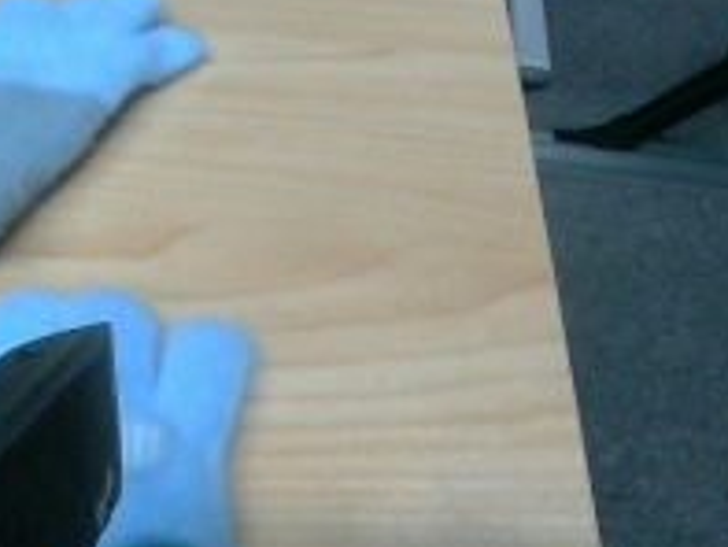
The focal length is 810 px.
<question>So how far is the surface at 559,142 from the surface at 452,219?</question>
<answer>1.145 m</answer>
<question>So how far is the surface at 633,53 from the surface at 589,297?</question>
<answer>0.669 m</answer>
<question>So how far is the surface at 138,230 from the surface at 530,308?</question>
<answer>0.098 m</answer>
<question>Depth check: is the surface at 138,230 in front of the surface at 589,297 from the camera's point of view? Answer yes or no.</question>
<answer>yes</answer>
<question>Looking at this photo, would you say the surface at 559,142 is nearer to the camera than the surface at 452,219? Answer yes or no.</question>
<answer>no</answer>
